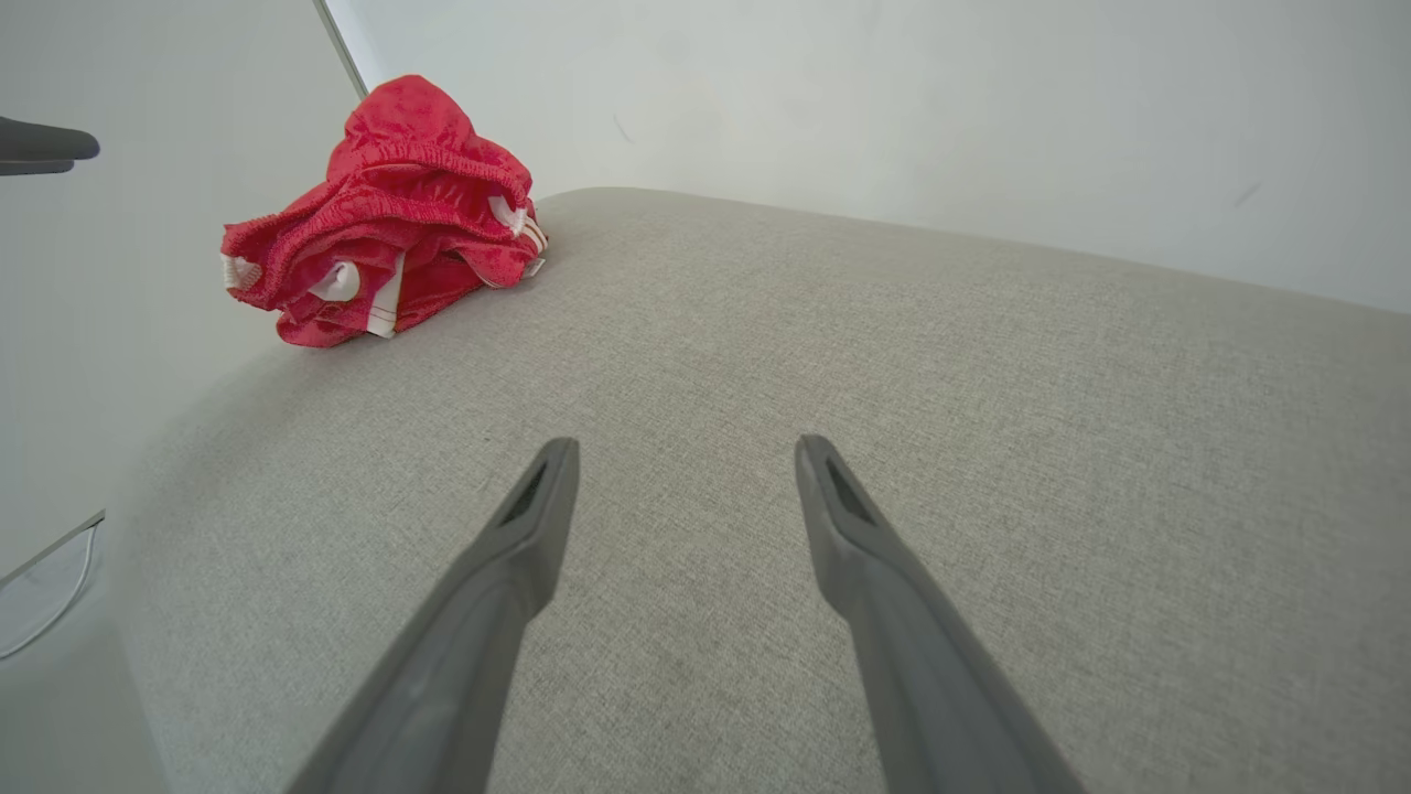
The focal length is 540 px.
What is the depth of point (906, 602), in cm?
7.2
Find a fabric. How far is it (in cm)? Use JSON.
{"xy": [413, 229], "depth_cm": 31.2}
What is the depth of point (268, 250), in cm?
28.9
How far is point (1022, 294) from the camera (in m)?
0.27
